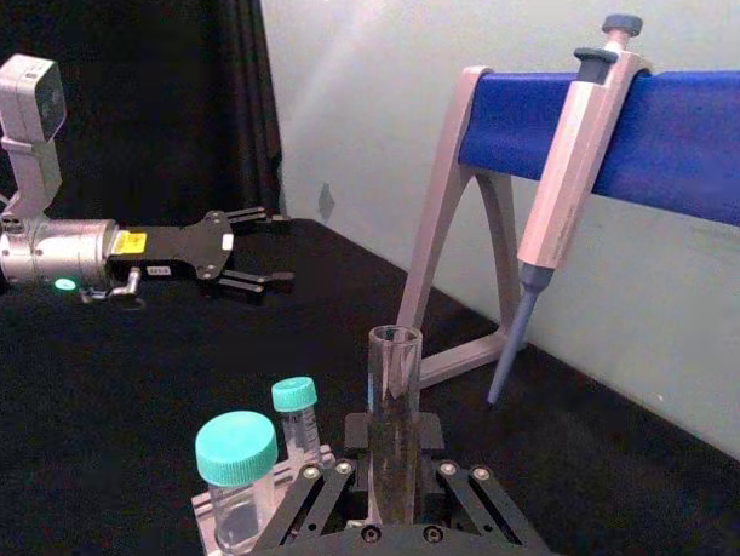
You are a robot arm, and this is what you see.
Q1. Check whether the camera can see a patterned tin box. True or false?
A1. False

